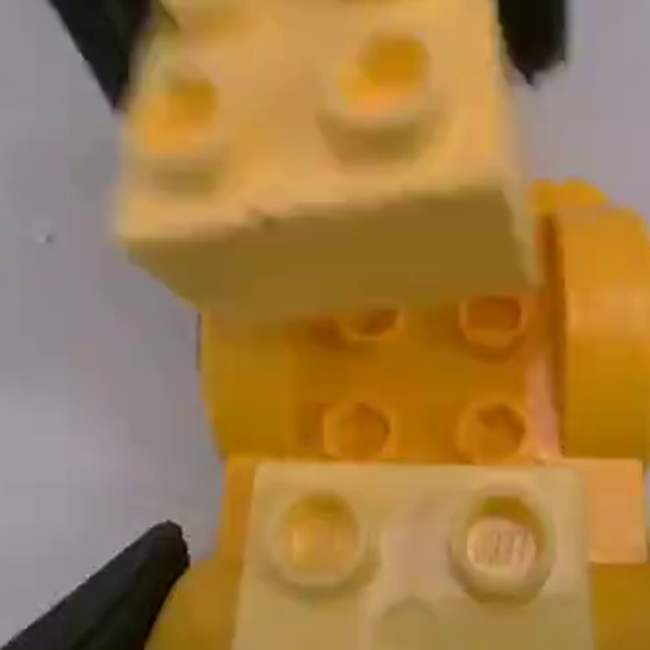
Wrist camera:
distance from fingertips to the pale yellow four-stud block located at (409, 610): 25 millimeters
